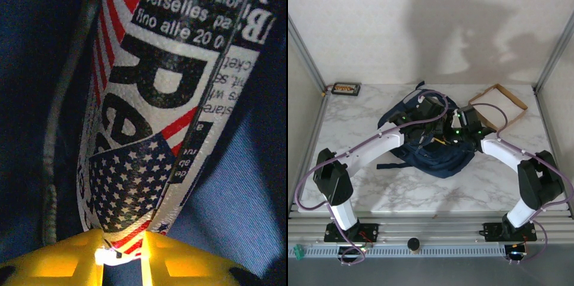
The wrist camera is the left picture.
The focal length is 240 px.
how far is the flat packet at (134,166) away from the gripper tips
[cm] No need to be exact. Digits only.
3
